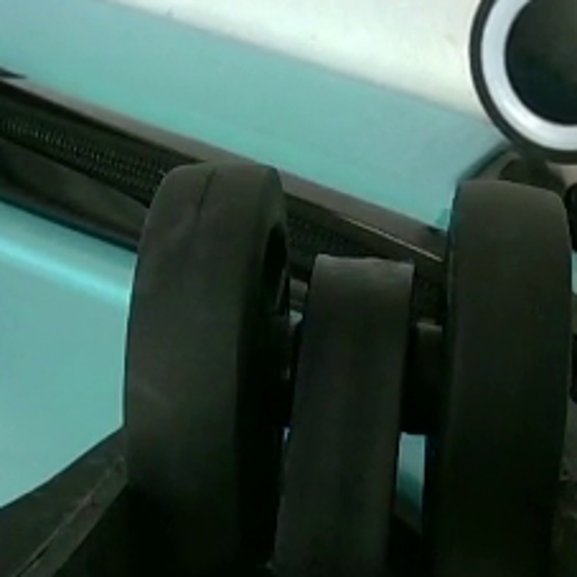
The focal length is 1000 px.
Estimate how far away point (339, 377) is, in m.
0.12
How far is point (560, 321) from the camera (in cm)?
11.9
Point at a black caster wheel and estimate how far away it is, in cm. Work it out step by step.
Pixel: (207, 341)
Edge pixels: (207, 166), (207, 575)
Span in pixels = 575 - 166 = 409 px
Actual span ≈ 5.1 cm
Depth = focal length * actual span / span in pixels = 1000 * 5.1 / 409 = 12.5 cm
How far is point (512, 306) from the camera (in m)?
0.12
